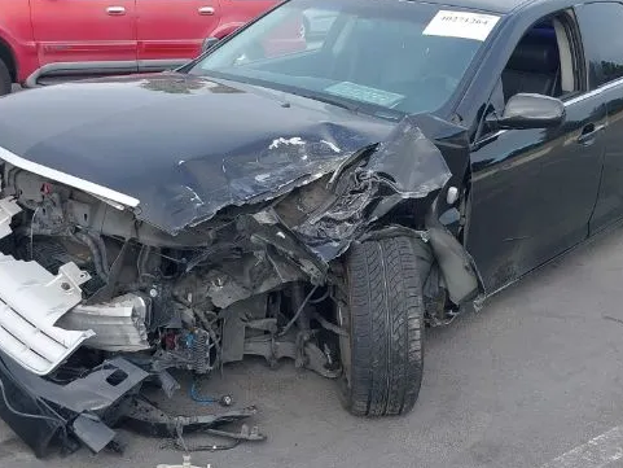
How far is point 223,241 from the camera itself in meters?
3.37

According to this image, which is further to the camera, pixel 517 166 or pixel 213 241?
pixel 517 166

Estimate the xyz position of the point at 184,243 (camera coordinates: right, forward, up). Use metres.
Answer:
(-0.45, 3.27, -0.03)

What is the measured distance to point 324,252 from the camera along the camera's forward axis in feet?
11.0

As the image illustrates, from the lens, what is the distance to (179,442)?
3453mm

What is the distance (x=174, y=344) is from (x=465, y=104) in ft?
5.44

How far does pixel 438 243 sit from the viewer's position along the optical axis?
382cm

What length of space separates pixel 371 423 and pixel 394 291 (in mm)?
574

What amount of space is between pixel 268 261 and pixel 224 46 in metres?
2.20

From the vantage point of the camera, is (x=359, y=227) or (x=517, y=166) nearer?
(x=359, y=227)

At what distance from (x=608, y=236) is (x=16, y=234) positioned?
3.90 meters

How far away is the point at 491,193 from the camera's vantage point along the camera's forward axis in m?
4.18

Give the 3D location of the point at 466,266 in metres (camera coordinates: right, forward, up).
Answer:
(0.65, 3.92, -0.13)

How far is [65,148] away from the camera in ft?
11.3

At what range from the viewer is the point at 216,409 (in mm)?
3727

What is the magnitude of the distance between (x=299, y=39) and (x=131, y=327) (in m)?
2.30

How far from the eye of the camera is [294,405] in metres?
3.82

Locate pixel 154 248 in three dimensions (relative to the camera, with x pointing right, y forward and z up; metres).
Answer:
(-0.59, 3.46, -0.05)

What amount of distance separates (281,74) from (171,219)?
1.85 m

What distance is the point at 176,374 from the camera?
12.8 ft

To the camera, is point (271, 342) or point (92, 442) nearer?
point (92, 442)
